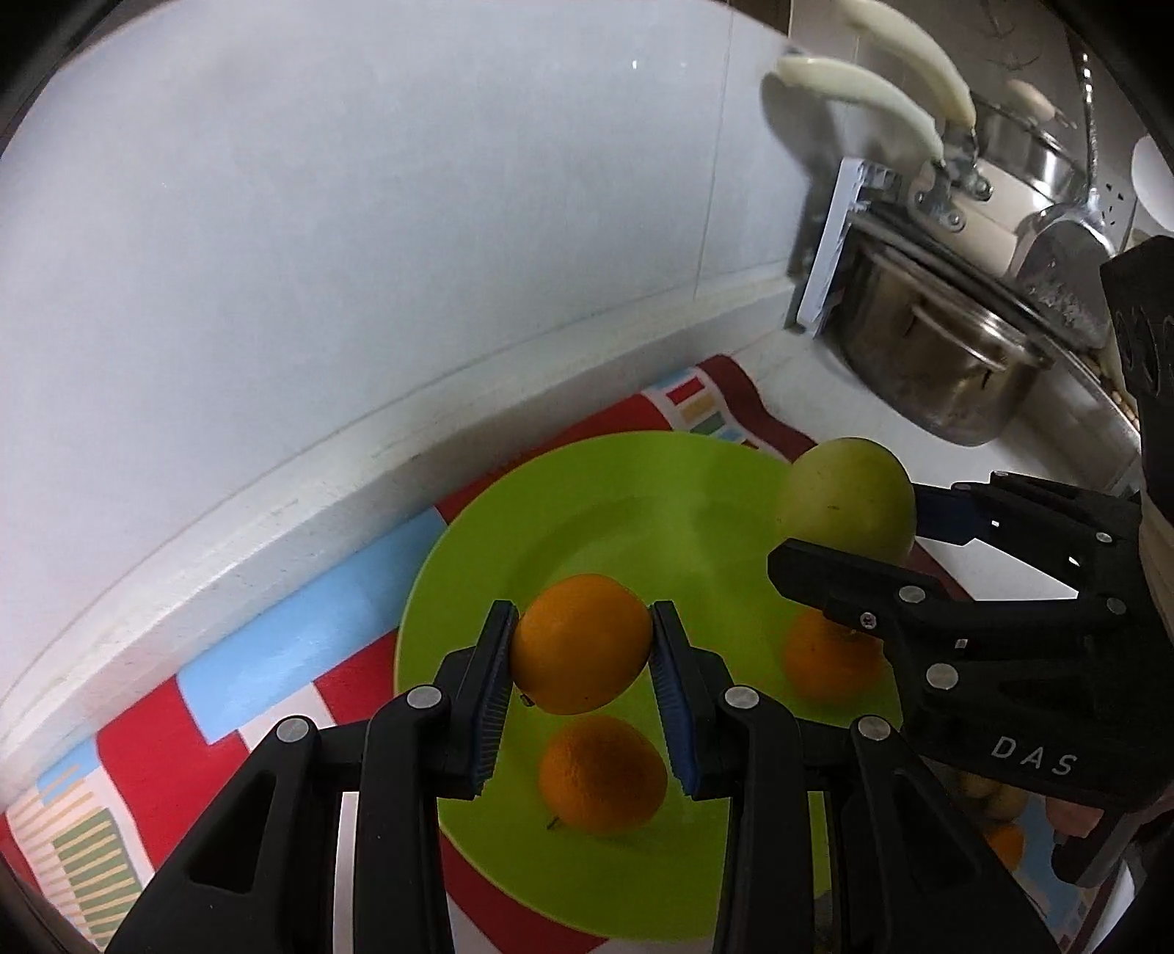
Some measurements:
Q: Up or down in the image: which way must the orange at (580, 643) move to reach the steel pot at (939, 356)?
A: up
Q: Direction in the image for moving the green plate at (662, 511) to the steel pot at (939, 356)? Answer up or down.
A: up
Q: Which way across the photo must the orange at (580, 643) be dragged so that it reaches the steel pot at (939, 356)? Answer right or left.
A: right
